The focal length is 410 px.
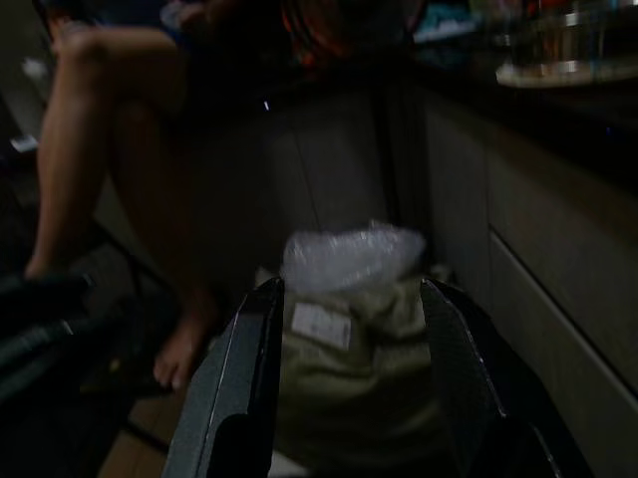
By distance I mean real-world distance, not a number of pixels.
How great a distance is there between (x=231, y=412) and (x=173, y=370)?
2.756 ft

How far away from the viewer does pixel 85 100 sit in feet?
2.307

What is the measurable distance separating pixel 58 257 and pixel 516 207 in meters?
0.742

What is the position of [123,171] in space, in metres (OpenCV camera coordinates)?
(-0.383, -0.116, 0.777)

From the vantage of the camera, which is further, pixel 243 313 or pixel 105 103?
pixel 105 103

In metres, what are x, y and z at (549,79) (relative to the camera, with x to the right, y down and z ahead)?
(0.208, -0.139, 0.366)

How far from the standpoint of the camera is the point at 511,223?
524 millimetres

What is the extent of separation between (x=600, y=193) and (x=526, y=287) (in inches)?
8.47

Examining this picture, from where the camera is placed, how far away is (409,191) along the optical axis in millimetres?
1104

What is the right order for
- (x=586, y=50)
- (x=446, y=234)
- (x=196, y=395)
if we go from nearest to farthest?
(x=196, y=395), (x=586, y=50), (x=446, y=234)

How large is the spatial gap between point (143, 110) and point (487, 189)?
25.37 inches

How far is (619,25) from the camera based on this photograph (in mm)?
327

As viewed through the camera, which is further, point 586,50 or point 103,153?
point 103,153

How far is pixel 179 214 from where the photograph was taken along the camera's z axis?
2.791ft

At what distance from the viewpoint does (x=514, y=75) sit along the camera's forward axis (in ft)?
1.360

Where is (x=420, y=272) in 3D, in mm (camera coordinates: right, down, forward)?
(239, 98, 967)

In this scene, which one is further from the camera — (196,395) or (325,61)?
(325,61)

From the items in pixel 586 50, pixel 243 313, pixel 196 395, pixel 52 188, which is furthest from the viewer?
pixel 52 188

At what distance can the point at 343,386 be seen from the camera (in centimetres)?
77.4

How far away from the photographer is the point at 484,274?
69.1 cm

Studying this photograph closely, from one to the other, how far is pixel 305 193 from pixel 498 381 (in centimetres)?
107.5

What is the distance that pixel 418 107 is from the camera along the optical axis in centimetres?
96.0

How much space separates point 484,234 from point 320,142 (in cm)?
55.5
